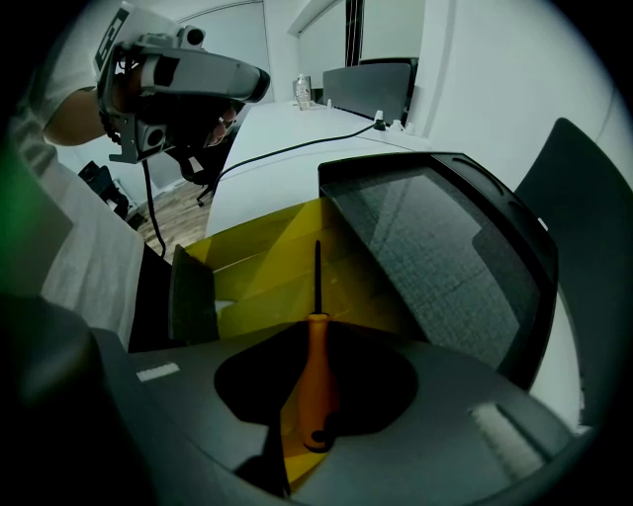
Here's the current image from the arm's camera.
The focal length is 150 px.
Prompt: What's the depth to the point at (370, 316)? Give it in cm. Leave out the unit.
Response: 11.7

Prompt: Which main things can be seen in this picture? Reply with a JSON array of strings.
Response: ["screwdriver", "yellow container", "black-framed object with a grey panel", "white table", "dark chairs", "person holding a grey device", "black cable"]

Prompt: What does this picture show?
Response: A wide-angle gripper view shows an orange-handled screwdriver in front of a yellow container and a black-framed grey panel, with a white table, dark chairs and a person holding a grey device nearby.

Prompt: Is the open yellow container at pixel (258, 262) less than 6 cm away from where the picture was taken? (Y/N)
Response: N.

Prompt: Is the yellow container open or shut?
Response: Open

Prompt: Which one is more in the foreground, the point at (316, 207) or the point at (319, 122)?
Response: point at (316, 207)

